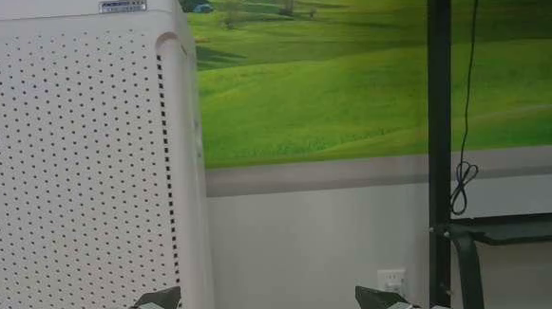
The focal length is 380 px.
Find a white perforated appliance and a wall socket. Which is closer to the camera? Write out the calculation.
White perforated appliance: pixel (73, 169), depth ≈ 58.6 cm
Wall socket: pixel (390, 279), depth ≈ 112.2 cm
Compare the depths: 58.6 < 112.2
Closer to the camera: white perforated appliance
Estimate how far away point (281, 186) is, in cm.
110.6
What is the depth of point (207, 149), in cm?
109.7
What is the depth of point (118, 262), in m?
0.60
